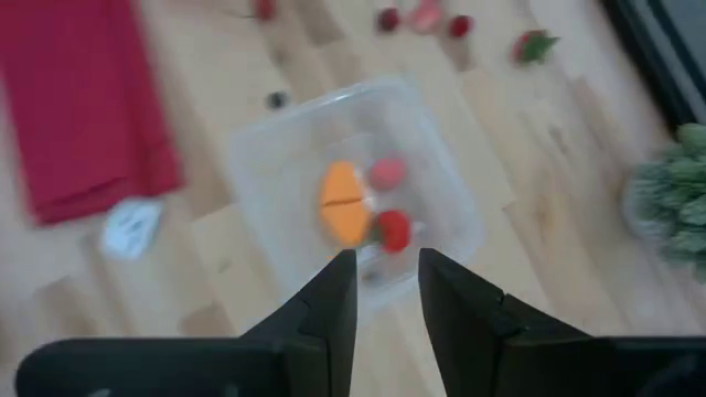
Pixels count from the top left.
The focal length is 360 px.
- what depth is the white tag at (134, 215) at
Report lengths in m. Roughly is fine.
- 0.31 metres
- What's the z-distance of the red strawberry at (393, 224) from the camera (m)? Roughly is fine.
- 0.33 metres
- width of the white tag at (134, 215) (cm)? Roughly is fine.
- 4 centimetres
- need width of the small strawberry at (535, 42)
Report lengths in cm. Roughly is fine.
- 3 centimetres
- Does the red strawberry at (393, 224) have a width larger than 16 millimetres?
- yes
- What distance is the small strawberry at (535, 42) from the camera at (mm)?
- 383 millimetres
